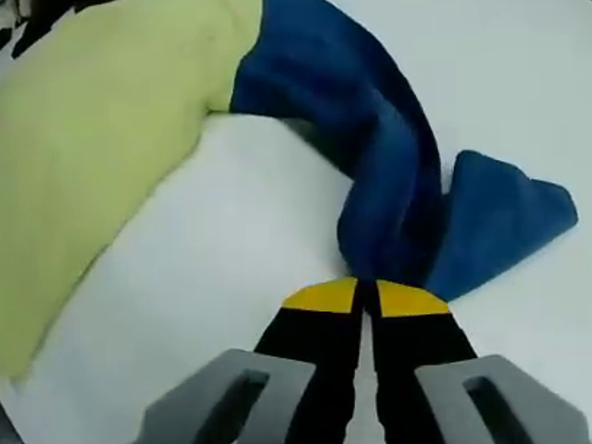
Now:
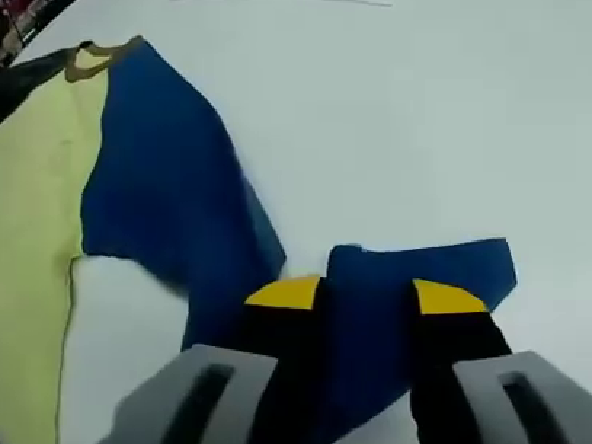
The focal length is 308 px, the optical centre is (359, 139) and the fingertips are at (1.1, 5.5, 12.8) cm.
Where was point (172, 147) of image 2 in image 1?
[340, 57]
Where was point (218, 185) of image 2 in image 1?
[391, 91]
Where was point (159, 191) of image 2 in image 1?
[326, 80]
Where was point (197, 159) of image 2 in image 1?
[366, 69]
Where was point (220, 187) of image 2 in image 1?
[393, 92]
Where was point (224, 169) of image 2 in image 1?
[395, 83]
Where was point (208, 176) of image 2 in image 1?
[377, 82]
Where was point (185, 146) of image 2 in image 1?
[353, 59]
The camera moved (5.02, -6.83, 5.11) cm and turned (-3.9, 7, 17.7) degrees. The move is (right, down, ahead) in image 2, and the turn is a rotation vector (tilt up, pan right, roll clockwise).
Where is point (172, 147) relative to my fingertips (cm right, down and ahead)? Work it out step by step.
Same point in image 1: (340, 57)
Lens distortion: too large to triangulate
Estimated depth ≈ 16.0 cm
Right of the camera ≈ -11.2 cm
Down from the camera ≈ 0.5 cm
Offset = (right, down, depth) - fingertips = (-11.2, 0.5, 16.0) - (1.1, 5.5, 12.8) = (-12.3, -5.0, 3.2) cm
Between the fingers? no
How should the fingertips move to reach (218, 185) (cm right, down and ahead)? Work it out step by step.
Same point in image 1: (391, 91)
Lens distortion: large, but it mostly cancels out here
With the camera's turn undone = (391, 91) rotated by (3.9, -7, -17.7) degrees = (334, 68)
Disparity in y = 68 - 185 = -117 px
Pixels from centre = 68 - 139 = -71 px
Depth = (focal length * move down - pixels from centre * move ahead) / disparity = (308 * (-6.83) - (-71) * 5.11) / (-117) = (-2103.64 - (-362.81)) / (-117) = -1740.83 / (-117) = 14.9 cm
Right of the camera ≈ -7.4 cm
Down from the camera ≈ 2.4 cm
Offset = (right, down, depth) - fingertips = (-7.4, 2.4, 14.9) - (1.1, 5.5, 12.8) = (-8.5, -3.1, 2.1) cm
Between the fingers? no
